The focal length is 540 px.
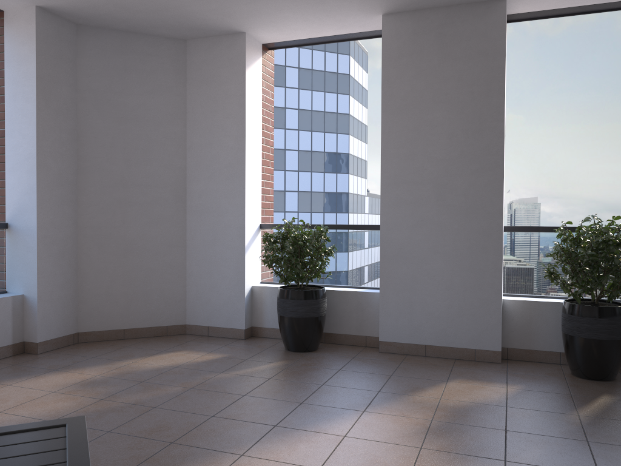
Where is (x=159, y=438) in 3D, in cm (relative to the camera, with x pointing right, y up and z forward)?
(-79, -107, 281)

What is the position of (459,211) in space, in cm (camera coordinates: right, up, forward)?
(122, 18, 441)

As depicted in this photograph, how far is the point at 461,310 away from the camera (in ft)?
14.5

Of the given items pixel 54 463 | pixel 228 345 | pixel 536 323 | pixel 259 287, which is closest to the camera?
pixel 54 463

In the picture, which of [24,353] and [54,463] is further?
[24,353]

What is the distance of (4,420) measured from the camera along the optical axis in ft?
9.96

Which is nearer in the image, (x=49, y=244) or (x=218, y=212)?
(x=49, y=244)

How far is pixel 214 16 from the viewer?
15.3 ft

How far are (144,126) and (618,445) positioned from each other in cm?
448

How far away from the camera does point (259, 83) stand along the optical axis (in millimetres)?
5330

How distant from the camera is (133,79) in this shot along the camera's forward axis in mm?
5077

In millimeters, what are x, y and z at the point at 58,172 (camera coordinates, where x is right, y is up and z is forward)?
(-2199, 532, 4694)

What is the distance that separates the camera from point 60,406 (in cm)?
328

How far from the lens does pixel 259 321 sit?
5227 millimetres

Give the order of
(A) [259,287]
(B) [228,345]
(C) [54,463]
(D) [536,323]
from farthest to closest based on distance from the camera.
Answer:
(A) [259,287] → (B) [228,345] → (D) [536,323] → (C) [54,463]

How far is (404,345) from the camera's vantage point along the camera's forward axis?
4.59 meters

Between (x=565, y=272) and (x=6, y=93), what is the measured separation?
4.78 metres

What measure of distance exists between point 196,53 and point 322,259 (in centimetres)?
239

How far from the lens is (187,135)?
529cm

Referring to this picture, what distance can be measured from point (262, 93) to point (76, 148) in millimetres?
1845

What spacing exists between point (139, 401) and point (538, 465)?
2298 millimetres

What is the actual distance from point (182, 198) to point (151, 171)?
386 millimetres
